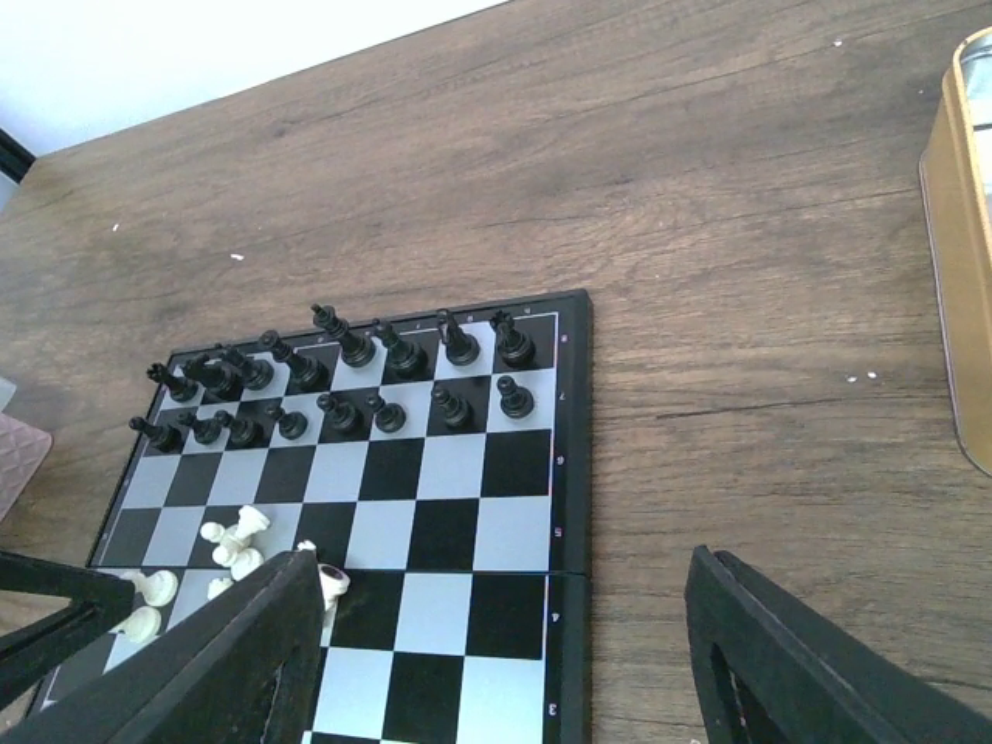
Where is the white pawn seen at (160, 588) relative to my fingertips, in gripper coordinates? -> 6.7 inches to the left, 6.1 inches down and 6.0 inches forward.
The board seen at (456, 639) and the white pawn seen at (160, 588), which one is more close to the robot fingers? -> The board.
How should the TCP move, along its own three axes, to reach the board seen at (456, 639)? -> 0.7 inches to the left, 5.0 inches down and 4.0 inches forward.
